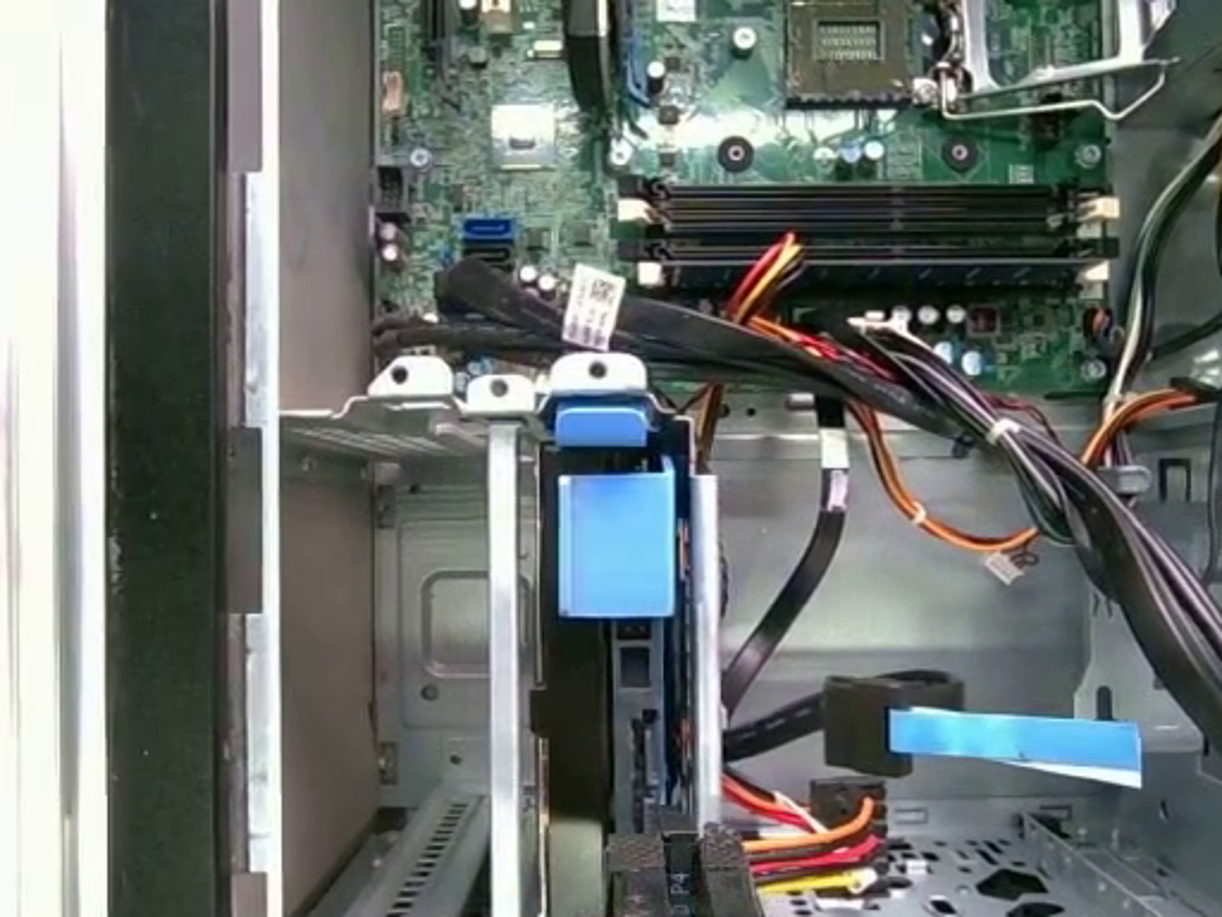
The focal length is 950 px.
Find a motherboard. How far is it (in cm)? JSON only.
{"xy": [638, 96], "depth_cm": 30.0}
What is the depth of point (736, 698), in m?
0.279
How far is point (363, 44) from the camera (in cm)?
30.4
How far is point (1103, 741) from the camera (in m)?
0.124
